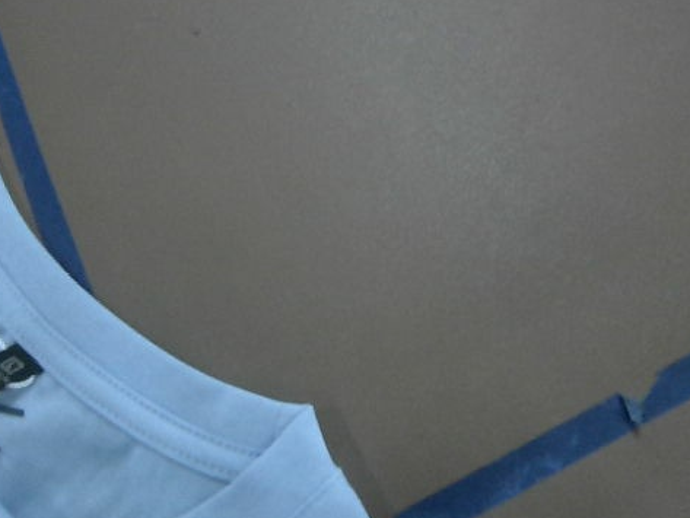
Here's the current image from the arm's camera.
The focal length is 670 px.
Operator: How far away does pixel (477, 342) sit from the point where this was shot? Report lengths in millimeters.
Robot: 191
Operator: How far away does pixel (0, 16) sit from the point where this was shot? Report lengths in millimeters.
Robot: 273
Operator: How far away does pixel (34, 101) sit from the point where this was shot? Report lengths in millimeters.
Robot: 253
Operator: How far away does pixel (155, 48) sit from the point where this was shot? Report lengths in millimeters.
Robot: 253
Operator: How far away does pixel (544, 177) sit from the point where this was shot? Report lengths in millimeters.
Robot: 206
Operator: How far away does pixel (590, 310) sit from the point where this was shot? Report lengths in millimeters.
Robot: 188
